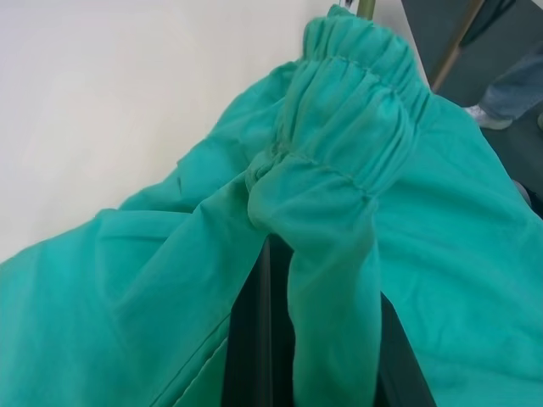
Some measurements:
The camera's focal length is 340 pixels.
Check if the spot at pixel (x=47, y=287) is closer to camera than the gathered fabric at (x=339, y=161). no
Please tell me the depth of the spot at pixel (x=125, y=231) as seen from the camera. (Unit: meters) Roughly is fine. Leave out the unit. 0.14
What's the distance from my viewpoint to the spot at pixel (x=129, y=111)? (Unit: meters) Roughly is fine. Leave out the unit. 0.23
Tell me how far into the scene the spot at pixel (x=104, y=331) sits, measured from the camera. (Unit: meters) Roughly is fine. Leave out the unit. 0.13
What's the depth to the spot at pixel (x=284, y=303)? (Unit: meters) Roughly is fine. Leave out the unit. 0.07
